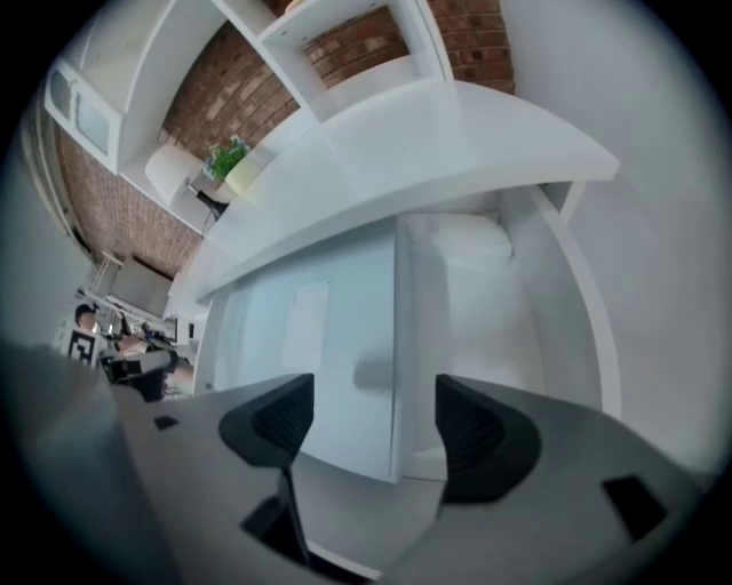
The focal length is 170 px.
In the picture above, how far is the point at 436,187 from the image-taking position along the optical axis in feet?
0.253

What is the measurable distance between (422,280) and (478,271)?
5.8 cm

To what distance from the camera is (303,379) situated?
0.075m

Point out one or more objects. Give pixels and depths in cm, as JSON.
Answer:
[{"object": "pale blue-white rectangular sheet", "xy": [303, 333], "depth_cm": 16.2}]

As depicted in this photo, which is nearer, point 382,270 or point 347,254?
point 382,270

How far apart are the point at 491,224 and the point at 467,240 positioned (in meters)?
0.032

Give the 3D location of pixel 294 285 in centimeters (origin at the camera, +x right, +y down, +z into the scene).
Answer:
(-9.5, -0.7, 19.8)

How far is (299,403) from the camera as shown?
67 millimetres

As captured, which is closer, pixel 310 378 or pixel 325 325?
pixel 310 378

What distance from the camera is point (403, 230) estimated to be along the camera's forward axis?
0.583 ft

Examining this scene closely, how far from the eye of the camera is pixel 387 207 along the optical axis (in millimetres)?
89

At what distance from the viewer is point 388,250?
156 mm

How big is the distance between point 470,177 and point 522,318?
4.92 inches

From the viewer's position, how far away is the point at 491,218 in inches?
6.12

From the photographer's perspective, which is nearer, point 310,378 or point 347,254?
point 310,378

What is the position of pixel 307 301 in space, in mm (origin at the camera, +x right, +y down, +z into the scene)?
(-70, 11, 176)

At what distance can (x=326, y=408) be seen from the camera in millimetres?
123

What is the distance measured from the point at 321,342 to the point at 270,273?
157mm
